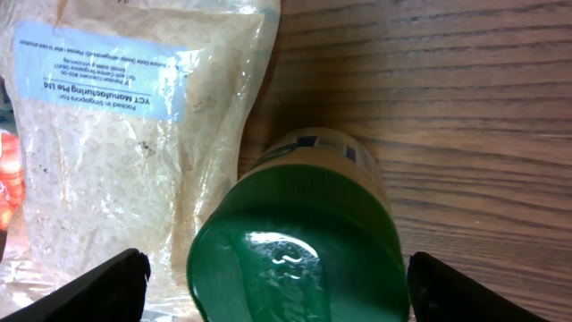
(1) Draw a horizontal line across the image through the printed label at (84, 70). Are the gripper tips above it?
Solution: no
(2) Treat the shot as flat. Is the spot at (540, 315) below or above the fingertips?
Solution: below
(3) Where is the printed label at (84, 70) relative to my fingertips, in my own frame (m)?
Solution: 0.086 to the left, 0.055 up and 0.057 forward
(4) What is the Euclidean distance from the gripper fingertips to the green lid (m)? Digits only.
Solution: 0.021
